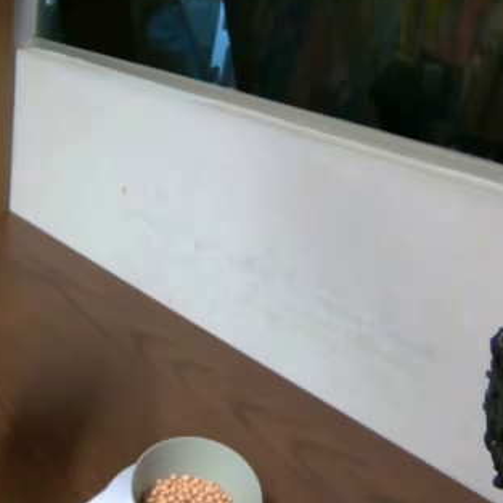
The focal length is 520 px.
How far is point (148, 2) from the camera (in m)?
0.907
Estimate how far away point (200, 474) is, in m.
0.517
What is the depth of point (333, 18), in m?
0.703
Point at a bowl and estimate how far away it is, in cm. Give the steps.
Location: (185, 455)
Opposite edges: (135, 469), (253, 471)
Span in pixels = sqrt((253 - 135)**2 + (471 - 469)**2) = 118 px
Real span ~ 11.3 cm
Distance = focal length * real span / span in pixels = 520 * 11.3 / 118 = 49.8 cm
